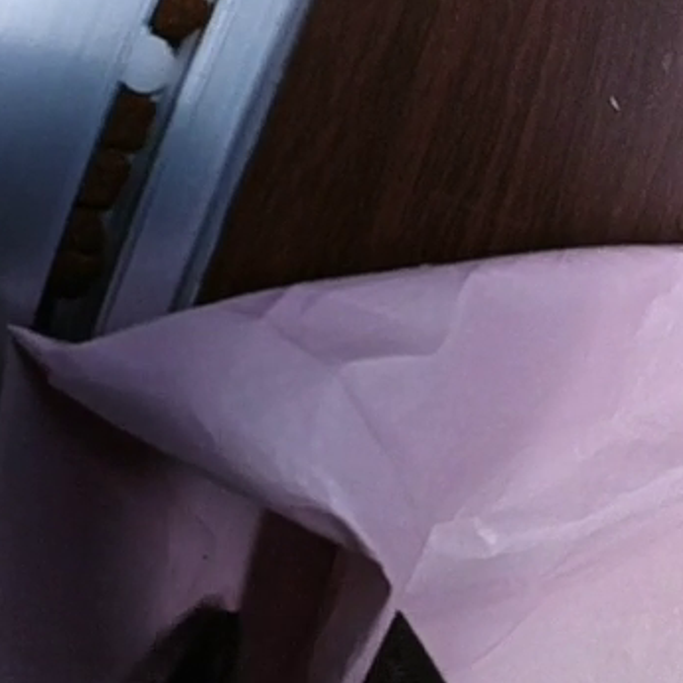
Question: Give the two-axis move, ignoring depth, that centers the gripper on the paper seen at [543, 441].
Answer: Right: 4.3 cm; up: 1.6 cm.

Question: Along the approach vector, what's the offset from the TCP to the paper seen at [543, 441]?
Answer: About 2.8 cm.

